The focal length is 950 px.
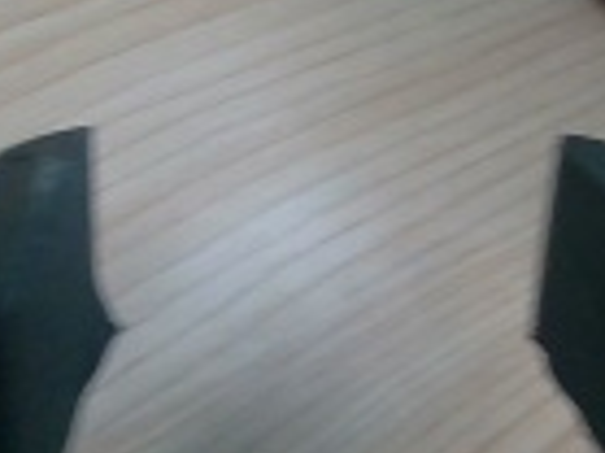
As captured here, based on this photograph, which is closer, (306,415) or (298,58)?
(306,415)

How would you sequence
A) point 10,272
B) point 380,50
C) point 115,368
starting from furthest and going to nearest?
point 380,50 → point 115,368 → point 10,272

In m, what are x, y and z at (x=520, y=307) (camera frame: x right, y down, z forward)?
(0.034, 0.013, 0.155)

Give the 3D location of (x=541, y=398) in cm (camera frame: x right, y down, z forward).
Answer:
(3.6, 2.6, 14.6)

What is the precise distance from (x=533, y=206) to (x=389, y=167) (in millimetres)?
26

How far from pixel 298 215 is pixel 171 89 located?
0.033 meters

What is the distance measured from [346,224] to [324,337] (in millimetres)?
22

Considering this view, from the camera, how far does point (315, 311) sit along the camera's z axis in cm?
14.6

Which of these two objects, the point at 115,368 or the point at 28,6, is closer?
the point at 115,368

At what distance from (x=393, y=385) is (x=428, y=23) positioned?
8.1cm

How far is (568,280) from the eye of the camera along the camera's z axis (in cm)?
9.8

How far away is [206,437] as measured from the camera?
131mm

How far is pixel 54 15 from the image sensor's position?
16.9cm

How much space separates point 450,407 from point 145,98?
0.072 meters

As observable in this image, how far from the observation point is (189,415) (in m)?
0.132

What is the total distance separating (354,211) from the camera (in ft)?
0.519

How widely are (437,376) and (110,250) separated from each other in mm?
53

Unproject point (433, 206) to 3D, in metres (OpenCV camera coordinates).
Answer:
(0.022, -0.004, 0.163)

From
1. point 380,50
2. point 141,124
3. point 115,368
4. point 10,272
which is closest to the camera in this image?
point 10,272

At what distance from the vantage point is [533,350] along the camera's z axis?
151mm

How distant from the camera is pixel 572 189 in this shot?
0.317 ft

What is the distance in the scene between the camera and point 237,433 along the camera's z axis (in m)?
0.132

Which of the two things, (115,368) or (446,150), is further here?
(446,150)
